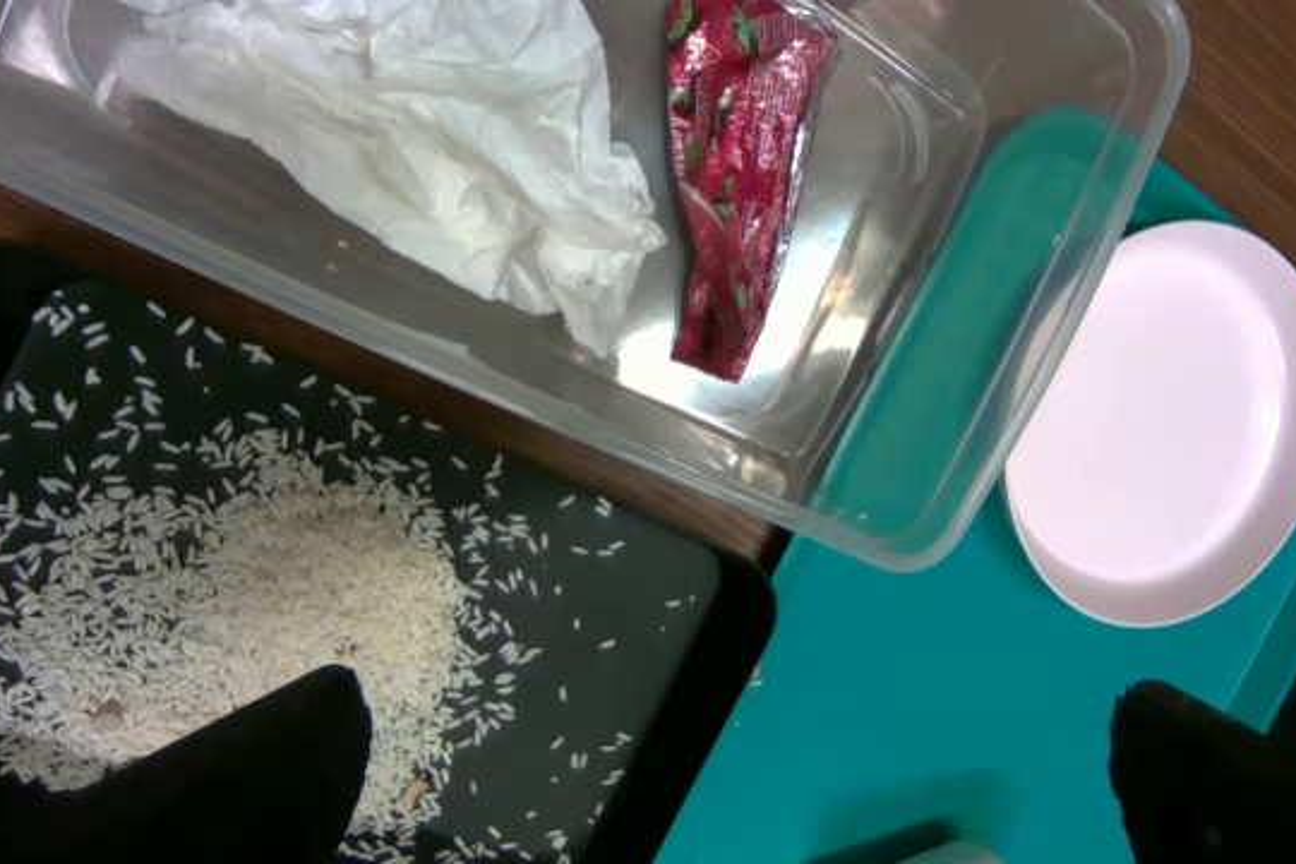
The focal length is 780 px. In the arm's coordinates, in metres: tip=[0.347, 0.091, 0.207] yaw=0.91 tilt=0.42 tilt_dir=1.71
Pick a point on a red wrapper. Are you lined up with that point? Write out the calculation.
Red wrapper: pixel (750, 56)
Where the gripper would land: (579, 440)
Gap right in the picture ≈ 0.056 m
Gap up in the picture ≈ 0.131 m
Picture right, in the arm's axes = (cos(yaw), sin(yaw)) = (cos(0.91), sin(0.91)) = (0.614, 0.790)
Picture up, in the arm's axes = (-sin(yaw), cos(yaw)) = (-0.790, 0.614)
Move = gap right · picture right + gap up · picture up = 0.056 · (0.614, 0.790) + 0.131 · (-0.790, 0.614) = (-0.069, 0.125) m
Target = tip + move = (0.347, 0.091) + (-0.069, 0.125) = (0.278, 0.216) m
Distance to move = √((-0.069)² + 0.125²) = 0.143 m
Lined up (within 0.02 m)? 0.143 ≥ 0.02, so no
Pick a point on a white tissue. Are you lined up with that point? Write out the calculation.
White tissue: pixel (423, 104)
Where the gripper would land: (579, 440)
Gap right in the picture ≈ -0.045 m
Gap up in the picture ≈ 0.109 m
Picture right, in the arm's axes = (cos(yaw), sin(yaw)) = (cos(0.91), sin(0.91)) = (0.614, 0.790)
Picture up, in the arm's axes = (-sin(yaw), cos(yaw)) = (-0.790, 0.614)
Move = gap right · picture right + gap up · picture up = -0.045 · (0.614, 0.790) + 0.109 · (-0.790, 0.614) = (-0.114, 0.031) m
Target = tip + move = (0.347, 0.091) + (-0.114, 0.031) = (0.233, 0.122) m
Distance to move = √((-0.114)² + 0.031²) = 0.118 m
Lined up (within 0.02 m)? 0.118 ≥ 0.02, so no
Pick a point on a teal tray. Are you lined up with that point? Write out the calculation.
Teal tray: pixel (920, 721)
Where the gripper would land: (579, 440)
Gap right in the picture ≈ 0.154 m
Gap up in the picture ≈ -0.141 m
Picture right, in the arm's axes = (cos(yaw), sin(yaw)) = (cos(0.91), sin(0.91)) = (0.614, 0.790)
Picture up, in the arm's axes = (-sin(yaw), cos(yaw)) = (-0.790, 0.614)
Move = gap right · picture right + gap up · picture up = 0.154 · (0.614, 0.790) + (-0.141) · (-0.790, 0.614) = (0.206, 0.035) m
Target = tip + move = (0.347, 0.091) + (0.206, 0.035) = (0.553, 0.126) m
Distance to move = √(0.206² + 0.035²) = 0.209 m
Lined up (within 0.02 m)? 0.209 ≥ 0.02, so no
